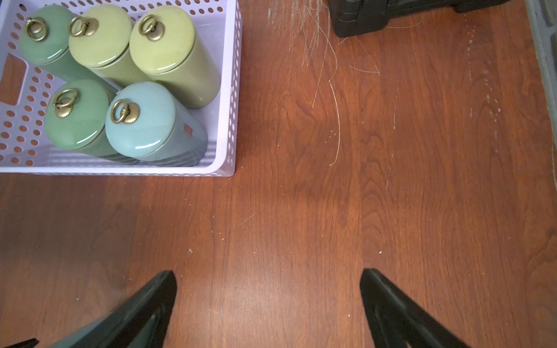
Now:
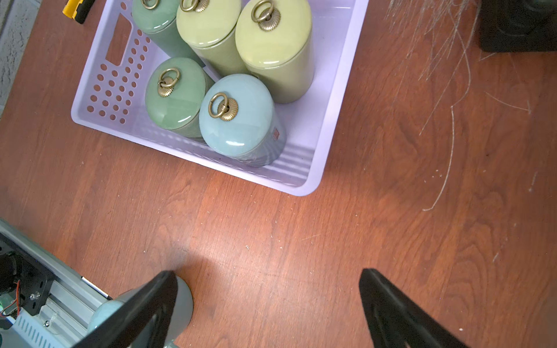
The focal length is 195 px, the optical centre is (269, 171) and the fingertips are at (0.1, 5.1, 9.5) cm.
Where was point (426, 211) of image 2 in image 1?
[332, 165]
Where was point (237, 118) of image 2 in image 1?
[140, 119]
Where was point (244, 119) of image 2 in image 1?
[148, 118]
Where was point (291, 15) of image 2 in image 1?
[174, 24]
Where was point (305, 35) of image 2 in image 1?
[191, 39]
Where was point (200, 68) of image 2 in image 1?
[102, 86]
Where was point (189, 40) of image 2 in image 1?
[86, 63]
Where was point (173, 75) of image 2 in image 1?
[70, 95]
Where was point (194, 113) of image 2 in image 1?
[100, 128]
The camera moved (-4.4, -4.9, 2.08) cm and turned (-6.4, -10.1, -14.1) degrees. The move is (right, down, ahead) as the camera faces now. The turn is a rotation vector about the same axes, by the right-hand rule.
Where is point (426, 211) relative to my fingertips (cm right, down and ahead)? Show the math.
Same point in image 1: (332, 165)
Lens distortion: small
Without the rotation = (332, 165) rotated by (6.4, 10.1, 14.1) degrees = (375, 163)
Shift in x = 375 - 426 = -51 px
Pixels from centre = 375 - 269 = 106 px
Depth = (focal length · move right - pixels from centre · move ahead) / shift = (195 · (-4.4) - 106 · 2.08) / (-51) = (-858 - 220.48) / (-51) = -1078.48 / (-51) = 21.1 cm
Right of the camera ≈ 16.9 cm
Down from the camera ≈ 4.1 cm
Offset = (right, down, depth) - fingertips = (16.9, 4.1, 21.1) - (0.1, 5.1, 9.5) = (16.8, -1.0, 11.6) cm
Is that point where the fingertips would close? no
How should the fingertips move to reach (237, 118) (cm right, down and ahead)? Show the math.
Same point in image 1: (140, 119)
Lens distortion: small
Without the rotation = (140, 119) rotated by (6.4, 10.1, 14.1) degrees = (198, 76)
Shift in y = 76 - 118 = -42 px
Pixels from centre = 76 - 171 = -95 px
Depth = (focal length · move down - pixels from centre · move ahead) / shift = (195 · (-4.9) - (-95) · 2.08) / (-42) = (-955.5 - (-197.6)) / (-42) = -757.9 / (-42) = 18.0 cm
Right of the camera ≈ -3.0 cm
Down from the camera ≈ -4.5 cm
Offset = (right, down, depth) - fingertips = (-3.0, -4.5, 18.0) - (0.1, 5.1, 9.5) = (-3.1, -9.6, 8.5) cm
Is that point where the fingertips would close? no
